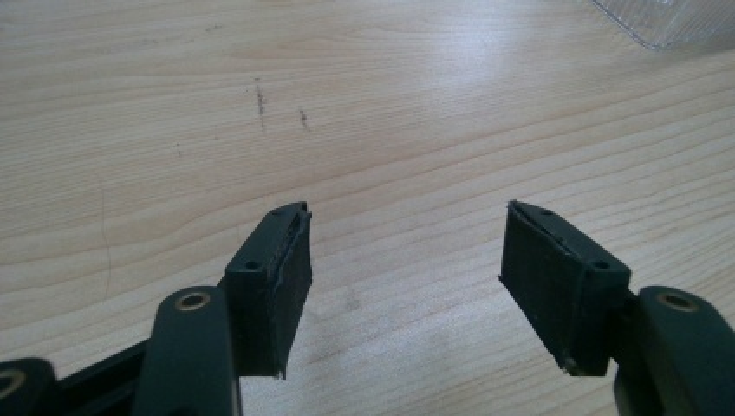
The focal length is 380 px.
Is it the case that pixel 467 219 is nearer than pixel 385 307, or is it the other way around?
pixel 385 307

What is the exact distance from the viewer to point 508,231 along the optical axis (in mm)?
102

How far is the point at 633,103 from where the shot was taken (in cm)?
20.8

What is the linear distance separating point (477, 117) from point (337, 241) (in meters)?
0.104

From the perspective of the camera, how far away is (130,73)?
0.216 meters

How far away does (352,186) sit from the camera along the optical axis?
0.178 m

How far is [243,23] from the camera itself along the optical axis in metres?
0.241

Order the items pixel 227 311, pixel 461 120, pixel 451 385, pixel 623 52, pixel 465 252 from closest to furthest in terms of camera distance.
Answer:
pixel 227 311 < pixel 451 385 < pixel 465 252 < pixel 461 120 < pixel 623 52

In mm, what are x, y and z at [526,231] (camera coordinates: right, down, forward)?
(38, 6, 91)

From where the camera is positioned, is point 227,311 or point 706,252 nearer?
point 227,311

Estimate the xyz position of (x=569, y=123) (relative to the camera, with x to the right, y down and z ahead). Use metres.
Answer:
(0.108, -0.045, 0.200)

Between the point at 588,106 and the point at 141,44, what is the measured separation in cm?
26.5

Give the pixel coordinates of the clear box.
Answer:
(676, 23)

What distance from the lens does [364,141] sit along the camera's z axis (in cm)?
19.2

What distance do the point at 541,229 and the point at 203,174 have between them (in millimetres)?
153

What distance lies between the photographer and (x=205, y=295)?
2.73 inches

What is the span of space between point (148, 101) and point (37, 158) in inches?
2.30

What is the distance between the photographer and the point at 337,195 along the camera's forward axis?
6.92 inches
